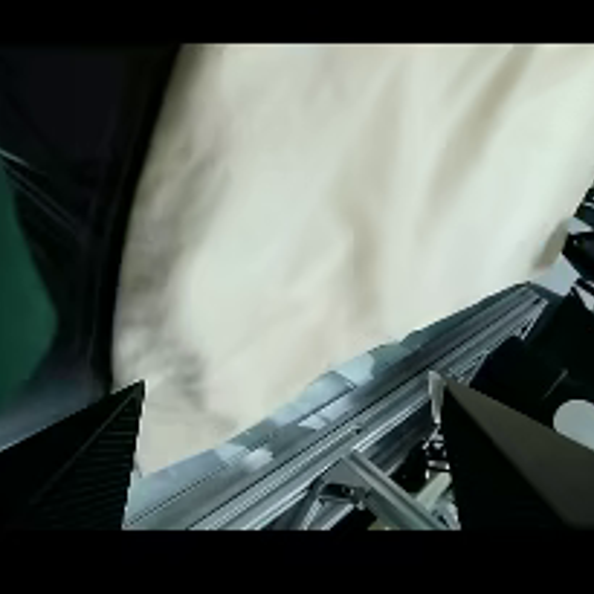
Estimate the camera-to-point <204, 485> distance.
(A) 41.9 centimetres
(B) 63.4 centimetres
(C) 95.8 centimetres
(A) 41.9 centimetres
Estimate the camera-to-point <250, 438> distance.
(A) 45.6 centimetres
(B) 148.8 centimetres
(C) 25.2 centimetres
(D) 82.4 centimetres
(A) 45.6 centimetres
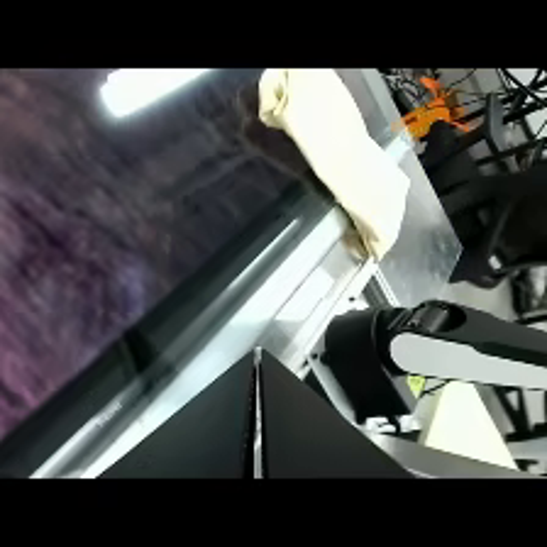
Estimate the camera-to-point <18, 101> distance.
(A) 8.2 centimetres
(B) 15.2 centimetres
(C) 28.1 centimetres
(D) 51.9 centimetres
(D) 51.9 centimetres
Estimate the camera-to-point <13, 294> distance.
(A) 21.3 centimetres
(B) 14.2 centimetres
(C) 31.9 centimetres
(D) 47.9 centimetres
(D) 47.9 centimetres
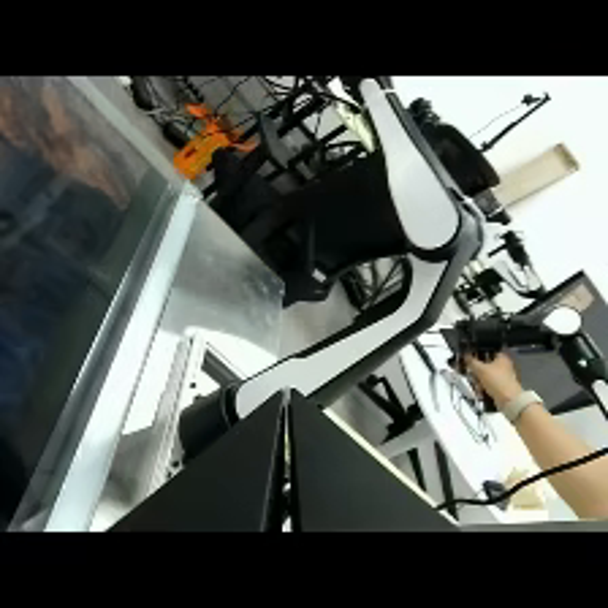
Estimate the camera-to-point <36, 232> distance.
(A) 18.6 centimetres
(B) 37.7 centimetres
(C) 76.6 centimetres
(C) 76.6 centimetres
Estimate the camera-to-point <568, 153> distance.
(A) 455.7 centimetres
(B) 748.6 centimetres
(A) 455.7 centimetres
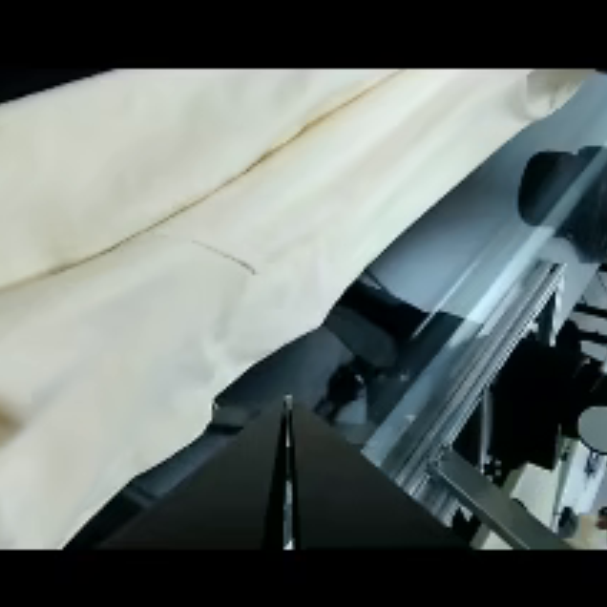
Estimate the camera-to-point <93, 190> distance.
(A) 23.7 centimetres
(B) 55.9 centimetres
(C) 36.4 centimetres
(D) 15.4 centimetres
(A) 23.7 centimetres
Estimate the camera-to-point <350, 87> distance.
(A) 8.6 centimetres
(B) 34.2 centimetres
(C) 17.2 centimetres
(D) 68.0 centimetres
(B) 34.2 centimetres
